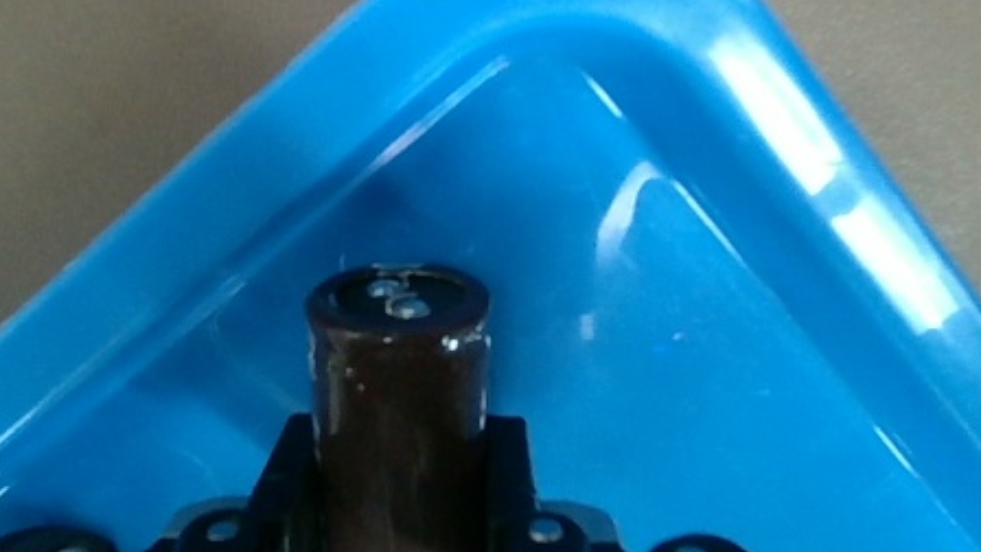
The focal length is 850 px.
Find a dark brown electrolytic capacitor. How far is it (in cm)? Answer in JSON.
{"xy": [399, 345], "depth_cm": 12.3}
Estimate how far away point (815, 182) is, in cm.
11.8
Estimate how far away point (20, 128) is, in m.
0.148
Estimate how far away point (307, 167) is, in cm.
11.6
